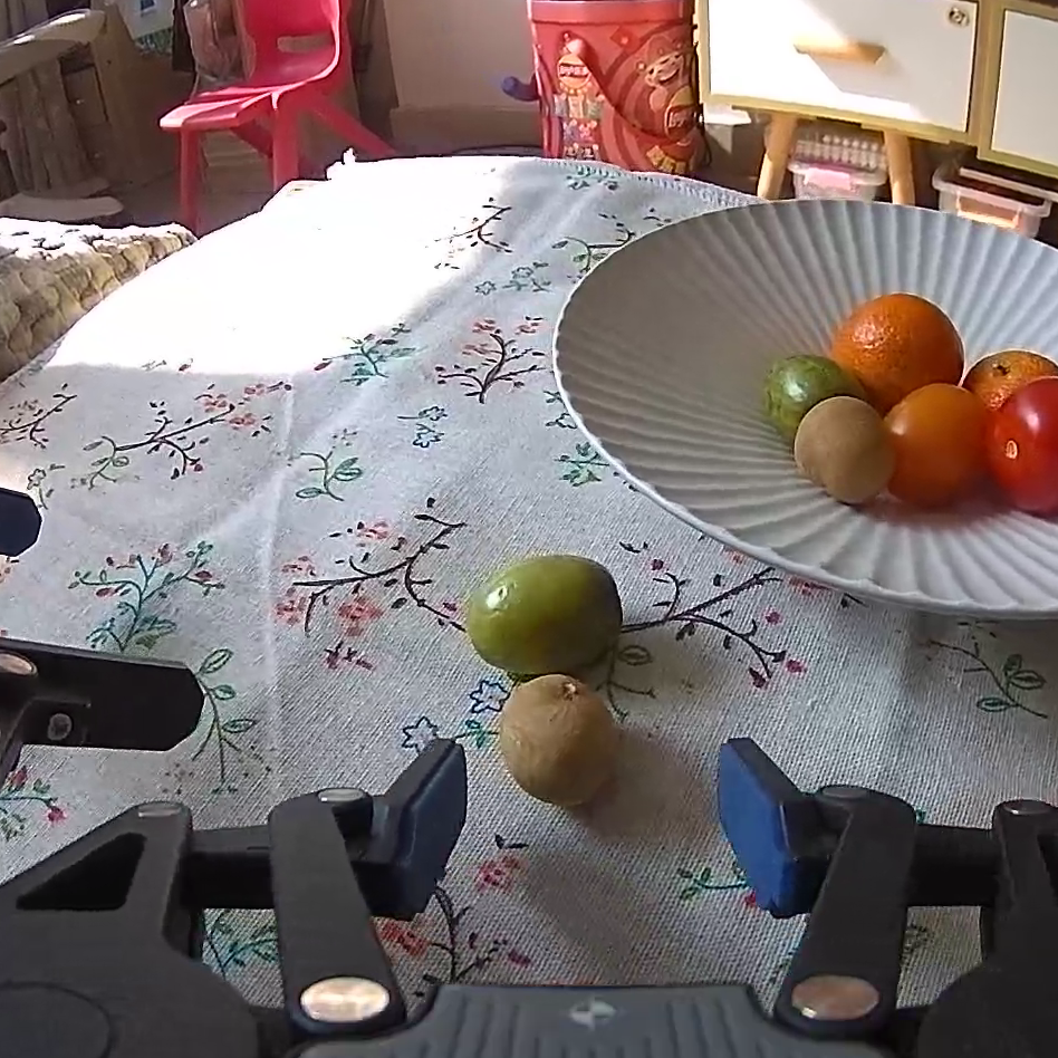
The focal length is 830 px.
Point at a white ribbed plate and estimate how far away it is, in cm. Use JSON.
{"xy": [672, 337], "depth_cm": 25.0}
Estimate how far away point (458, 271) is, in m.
0.348
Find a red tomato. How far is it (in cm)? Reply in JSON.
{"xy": [1050, 438], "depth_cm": 18.1}
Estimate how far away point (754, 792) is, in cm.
10.7
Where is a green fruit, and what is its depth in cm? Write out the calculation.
Position in the image: (548, 614)
Endpoints: (466, 623), (620, 608)
Size in pixels = √((620 - 466)² + (623 - 608)²) = 155 px
Real size ≈ 3.5 cm
Depth = focal length · real size / size in pixels = 830 · 3.5 / 155 = 18.7 cm
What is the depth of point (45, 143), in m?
1.501
